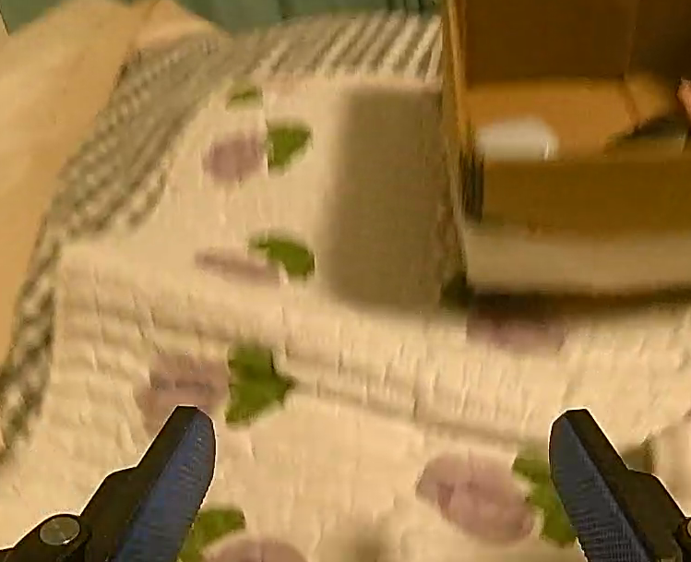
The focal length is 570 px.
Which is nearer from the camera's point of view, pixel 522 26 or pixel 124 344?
pixel 124 344

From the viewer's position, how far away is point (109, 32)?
547 mm

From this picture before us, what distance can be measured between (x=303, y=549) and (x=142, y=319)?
129 mm

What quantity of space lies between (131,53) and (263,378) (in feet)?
1.56

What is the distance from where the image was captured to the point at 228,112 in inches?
15.38

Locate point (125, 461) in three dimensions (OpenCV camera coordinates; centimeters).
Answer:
(-9.6, 7.8, 22.5)

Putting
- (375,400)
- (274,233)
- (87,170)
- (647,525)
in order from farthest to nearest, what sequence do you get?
(87,170) → (274,233) → (375,400) → (647,525)

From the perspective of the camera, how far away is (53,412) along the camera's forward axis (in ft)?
0.81

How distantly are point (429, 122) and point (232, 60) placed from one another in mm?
248

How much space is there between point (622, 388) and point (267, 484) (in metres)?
0.16

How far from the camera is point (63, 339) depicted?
25.7 centimetres

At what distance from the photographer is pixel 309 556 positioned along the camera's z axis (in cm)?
17.6

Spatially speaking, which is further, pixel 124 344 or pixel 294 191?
pixel 294 191

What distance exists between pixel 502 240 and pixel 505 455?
88 mm

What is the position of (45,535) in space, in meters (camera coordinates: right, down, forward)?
(-0.048, 0.040, 0.074)

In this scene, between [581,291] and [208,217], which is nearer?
[581,291]

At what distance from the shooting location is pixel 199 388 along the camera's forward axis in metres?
0.24

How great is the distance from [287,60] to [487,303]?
0.29 meters

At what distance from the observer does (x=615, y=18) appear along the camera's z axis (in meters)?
0.31

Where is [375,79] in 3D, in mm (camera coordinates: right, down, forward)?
(21, -144, 391)

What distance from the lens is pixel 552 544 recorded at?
0.18 metres

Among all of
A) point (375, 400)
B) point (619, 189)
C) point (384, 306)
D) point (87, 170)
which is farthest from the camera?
point (87, 170)

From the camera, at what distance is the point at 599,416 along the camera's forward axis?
218 millimetres
